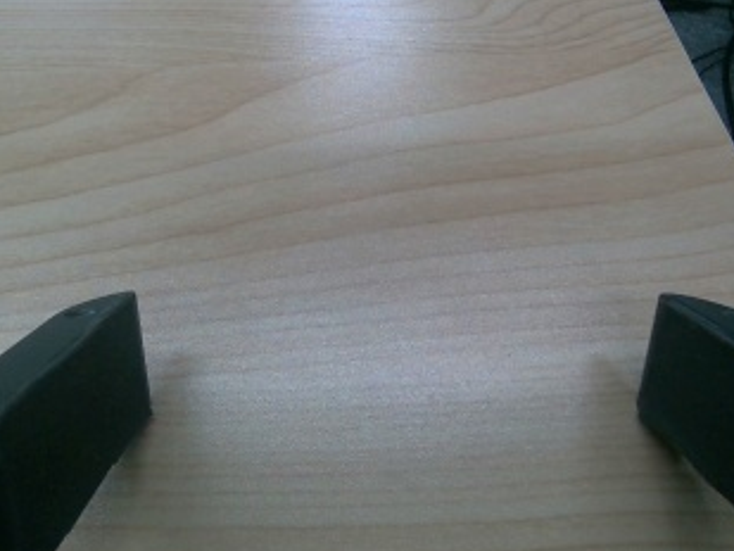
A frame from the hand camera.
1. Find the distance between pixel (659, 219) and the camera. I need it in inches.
4.8 inches.
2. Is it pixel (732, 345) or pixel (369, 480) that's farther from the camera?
Pixel (369, 480).
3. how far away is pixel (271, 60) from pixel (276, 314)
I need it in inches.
3.0 inches.
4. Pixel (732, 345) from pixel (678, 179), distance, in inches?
2.8 inches.
